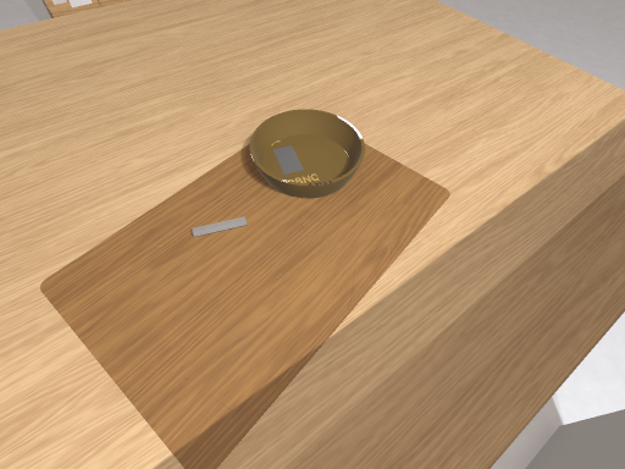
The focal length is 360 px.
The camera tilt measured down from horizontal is 54 degrees.
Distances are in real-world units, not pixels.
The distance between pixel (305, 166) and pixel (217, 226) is 4.7 inches.
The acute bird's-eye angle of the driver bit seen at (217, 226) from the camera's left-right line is 18 degrees.
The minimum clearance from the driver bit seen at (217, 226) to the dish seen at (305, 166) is 1.7 inches.
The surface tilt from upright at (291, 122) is 18 degrees.
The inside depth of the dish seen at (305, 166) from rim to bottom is 1.0 inches.
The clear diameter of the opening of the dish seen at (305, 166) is 4.4 inches.
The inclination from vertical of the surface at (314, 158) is 90 degrees.
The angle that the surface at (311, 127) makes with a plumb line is 22 degrees.
